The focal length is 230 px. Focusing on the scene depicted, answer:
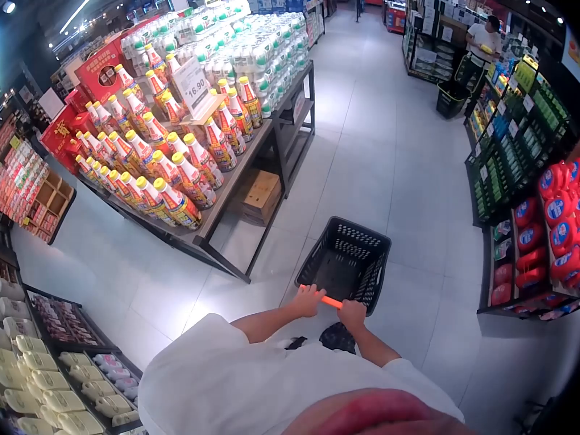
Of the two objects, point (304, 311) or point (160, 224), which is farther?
point (160, 224)

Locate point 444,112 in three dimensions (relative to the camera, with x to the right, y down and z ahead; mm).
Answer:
(2031, -1294, 2151)

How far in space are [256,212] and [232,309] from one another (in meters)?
0.77

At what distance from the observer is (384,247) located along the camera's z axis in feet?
3.84

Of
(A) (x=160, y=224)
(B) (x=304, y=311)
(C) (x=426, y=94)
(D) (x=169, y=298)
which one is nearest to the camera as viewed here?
(B) (x=304, y=311)

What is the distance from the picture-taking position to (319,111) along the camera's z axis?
255.8cm

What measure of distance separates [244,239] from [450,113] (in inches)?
116.47

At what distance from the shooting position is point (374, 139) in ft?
6.76

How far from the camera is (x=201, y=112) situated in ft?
2.47

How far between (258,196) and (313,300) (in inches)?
38.73

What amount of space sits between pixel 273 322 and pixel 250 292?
114.0 centimetres

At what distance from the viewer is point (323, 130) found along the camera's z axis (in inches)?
92.43

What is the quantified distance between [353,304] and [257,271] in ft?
3.48

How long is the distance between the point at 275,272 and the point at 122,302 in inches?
56.79

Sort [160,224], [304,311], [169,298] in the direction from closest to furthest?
[304,311]
[160,224]
[169,298]

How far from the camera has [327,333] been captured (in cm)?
115.0

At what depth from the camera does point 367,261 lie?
4.786 ft

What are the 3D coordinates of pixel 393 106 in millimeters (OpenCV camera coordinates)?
(1225, -1253, 2172)

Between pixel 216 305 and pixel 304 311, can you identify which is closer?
pixel 304 311

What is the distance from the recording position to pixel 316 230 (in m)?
1.72

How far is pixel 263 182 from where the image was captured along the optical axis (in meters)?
1.56

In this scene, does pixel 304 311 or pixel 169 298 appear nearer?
pixel 304 311

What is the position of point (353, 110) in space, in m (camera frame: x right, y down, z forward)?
(0.754, -1.219, 2.317)
